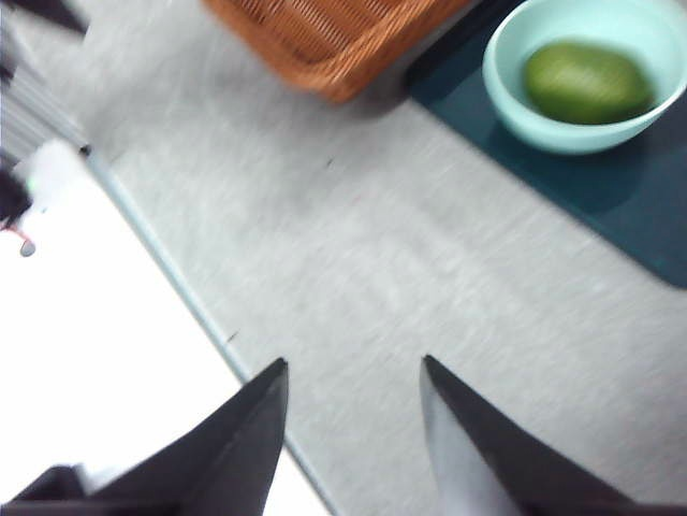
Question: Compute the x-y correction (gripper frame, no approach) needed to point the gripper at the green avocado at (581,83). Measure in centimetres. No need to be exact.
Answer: Go 14 cm right and 6 cm up.

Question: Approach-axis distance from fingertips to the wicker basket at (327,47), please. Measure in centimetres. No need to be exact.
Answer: It's 37 cm.

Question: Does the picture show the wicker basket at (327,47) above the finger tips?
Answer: Yes.

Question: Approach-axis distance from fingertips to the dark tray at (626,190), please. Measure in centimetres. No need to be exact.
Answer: It's 21 cm.

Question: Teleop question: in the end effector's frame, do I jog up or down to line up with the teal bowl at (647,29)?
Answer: It's up.

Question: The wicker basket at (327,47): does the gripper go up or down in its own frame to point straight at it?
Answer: It's up in the gripper's frame.

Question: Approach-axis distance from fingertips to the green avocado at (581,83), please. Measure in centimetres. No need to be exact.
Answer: It's 22 cm.

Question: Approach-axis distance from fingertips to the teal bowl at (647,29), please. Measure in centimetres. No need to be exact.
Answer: It's 25 cm.

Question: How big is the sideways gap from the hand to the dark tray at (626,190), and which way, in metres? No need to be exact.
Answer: Close to 0.18 m right.

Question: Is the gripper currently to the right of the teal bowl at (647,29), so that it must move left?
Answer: no

